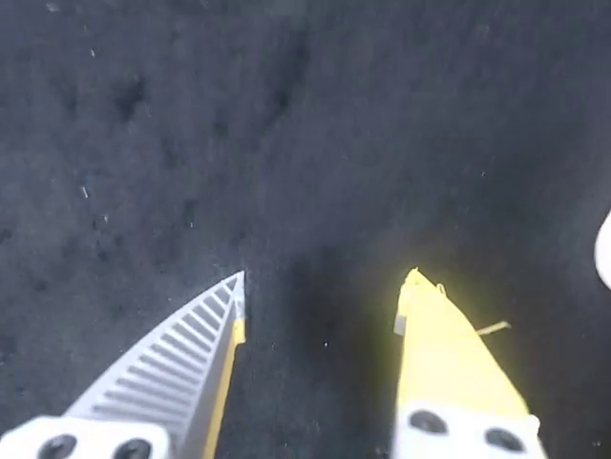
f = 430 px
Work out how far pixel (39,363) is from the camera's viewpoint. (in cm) 15 cm.
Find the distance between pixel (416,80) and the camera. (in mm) 156 mm.
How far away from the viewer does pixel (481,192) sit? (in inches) 6 in.
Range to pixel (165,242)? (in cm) 15 cm.
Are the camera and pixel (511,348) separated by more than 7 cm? Yes.
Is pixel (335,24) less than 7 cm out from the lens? No.
